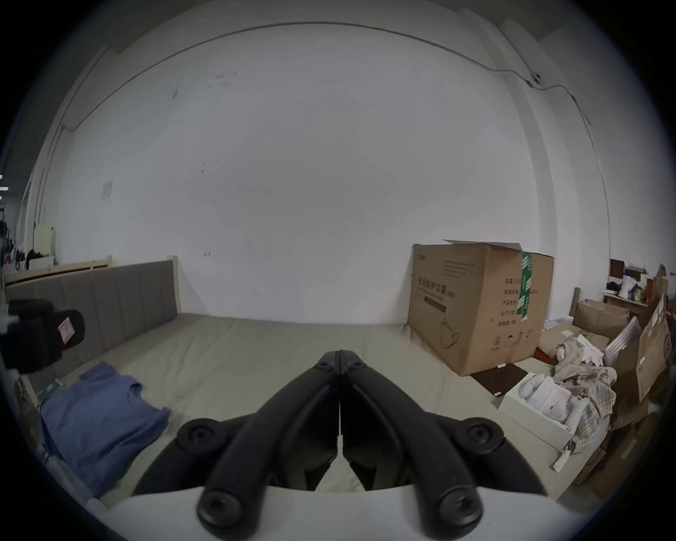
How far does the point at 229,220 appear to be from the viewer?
105.2cm

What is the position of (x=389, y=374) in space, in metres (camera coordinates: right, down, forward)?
(0.189, 0.375, 0.651)

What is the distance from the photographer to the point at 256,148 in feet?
3.310

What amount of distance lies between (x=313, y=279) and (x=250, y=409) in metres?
0.781

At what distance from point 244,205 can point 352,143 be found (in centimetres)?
73.8

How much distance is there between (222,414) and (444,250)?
39.96 inches

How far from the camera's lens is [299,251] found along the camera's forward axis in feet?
3.628

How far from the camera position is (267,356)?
2.377 feet

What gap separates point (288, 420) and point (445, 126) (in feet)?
5.434

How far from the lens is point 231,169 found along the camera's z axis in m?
1.013

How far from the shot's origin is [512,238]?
47.06 inches

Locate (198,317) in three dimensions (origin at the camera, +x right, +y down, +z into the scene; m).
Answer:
(-0.861, 0.290, 1.023)

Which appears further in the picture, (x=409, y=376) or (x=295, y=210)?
(x=295, y=210)

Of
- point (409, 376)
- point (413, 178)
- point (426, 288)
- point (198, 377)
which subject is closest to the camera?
point (198, 377)

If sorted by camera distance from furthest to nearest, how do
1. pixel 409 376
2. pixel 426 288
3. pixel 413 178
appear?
pixel 413 178 > pixel 426 288 > pixel 409 376

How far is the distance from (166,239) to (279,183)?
0.881 meters

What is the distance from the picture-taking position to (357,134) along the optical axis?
1036mm

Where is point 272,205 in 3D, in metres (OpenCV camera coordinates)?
(-0.372, -0.373, 1.063)

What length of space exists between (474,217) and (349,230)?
2.948ft

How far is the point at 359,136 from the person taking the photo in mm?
1039

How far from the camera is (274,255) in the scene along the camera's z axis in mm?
1098

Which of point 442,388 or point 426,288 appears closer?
point 442,388
